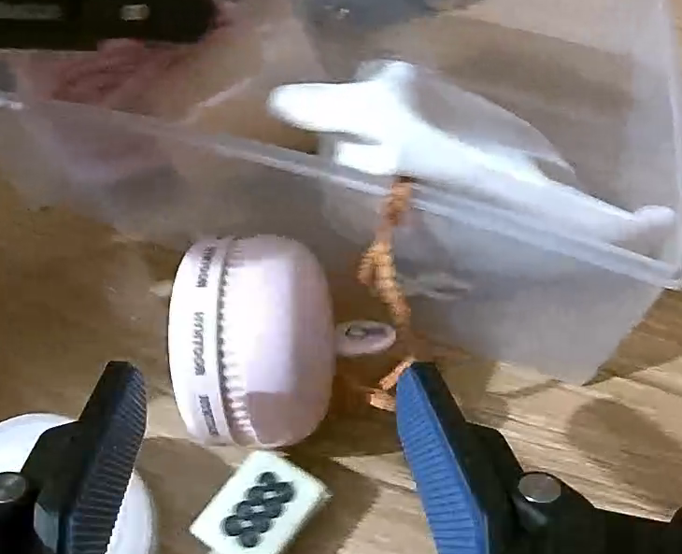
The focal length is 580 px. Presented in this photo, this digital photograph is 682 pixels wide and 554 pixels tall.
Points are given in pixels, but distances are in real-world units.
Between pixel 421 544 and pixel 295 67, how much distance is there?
153 millimetres

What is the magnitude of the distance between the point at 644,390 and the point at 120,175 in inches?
7.68

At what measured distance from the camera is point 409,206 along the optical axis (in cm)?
13.7

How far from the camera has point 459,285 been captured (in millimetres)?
160

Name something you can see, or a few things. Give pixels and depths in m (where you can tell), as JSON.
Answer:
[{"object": "white round lid", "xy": [126, 536]}, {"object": "mahjong tile", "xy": [260, 511], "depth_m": 0.148}, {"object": "pink round case", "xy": [249, 338], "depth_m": 0.124}]

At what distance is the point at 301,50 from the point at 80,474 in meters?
0.144

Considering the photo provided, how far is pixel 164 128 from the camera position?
0.153 metres

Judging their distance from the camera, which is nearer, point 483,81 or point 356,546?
point 356,546

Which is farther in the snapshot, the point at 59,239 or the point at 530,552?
the point at 59,239

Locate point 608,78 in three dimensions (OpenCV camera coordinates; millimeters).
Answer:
(126, -88, 236)

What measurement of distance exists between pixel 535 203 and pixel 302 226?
0.071 meters

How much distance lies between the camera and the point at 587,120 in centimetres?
24.8

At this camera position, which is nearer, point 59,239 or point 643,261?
point 643,261

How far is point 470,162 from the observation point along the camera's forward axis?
0.400ft

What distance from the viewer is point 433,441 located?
0.096 m

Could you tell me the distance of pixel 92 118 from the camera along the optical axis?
0.158 meters

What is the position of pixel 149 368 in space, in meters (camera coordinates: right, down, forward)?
(-0.066, 0.033, 0.192)

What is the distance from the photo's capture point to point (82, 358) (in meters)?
0.195
